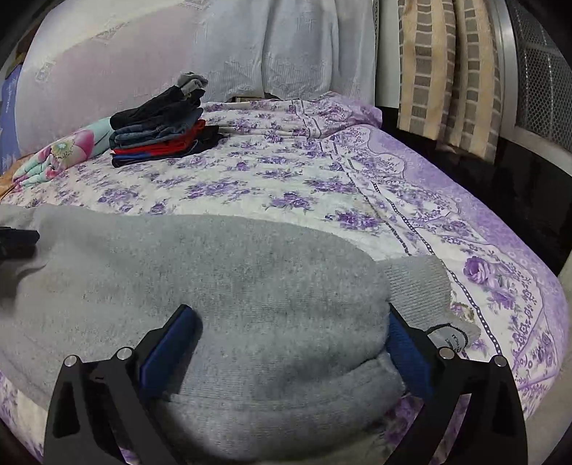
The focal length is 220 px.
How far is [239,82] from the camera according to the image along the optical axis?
0.664m

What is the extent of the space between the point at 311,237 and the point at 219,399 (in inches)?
3.49

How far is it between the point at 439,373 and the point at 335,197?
227mm

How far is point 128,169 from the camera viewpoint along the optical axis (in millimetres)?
381

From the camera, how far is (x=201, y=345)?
0.085 meters

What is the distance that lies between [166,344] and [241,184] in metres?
0.249

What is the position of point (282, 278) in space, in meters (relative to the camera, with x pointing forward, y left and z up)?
(0.103, 0.002, -0.021)

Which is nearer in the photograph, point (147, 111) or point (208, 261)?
point (208, 261)

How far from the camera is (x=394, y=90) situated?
680 mm

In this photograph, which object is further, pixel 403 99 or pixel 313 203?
pixel 403 99

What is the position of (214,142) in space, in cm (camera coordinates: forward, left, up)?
(53.4, 18.7, 23.7)

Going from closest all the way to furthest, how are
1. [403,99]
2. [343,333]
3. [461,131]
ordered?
[343,333], [461,131], [403,99]

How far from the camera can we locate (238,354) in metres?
0.080

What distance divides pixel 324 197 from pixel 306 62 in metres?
0.706

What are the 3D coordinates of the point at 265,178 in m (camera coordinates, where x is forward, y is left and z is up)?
(0.312, 0.030, 0.077)

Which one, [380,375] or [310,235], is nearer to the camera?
[380,375]

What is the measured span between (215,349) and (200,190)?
0.757 feet

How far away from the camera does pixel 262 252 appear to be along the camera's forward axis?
0.112 meters

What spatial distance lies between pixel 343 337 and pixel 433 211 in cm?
26.0

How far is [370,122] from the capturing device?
633mm

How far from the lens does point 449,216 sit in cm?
24.5

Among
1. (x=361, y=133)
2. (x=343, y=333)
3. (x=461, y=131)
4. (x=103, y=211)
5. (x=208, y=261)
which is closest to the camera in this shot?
(x=343, y=333)

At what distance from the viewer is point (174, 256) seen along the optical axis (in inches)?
4.52
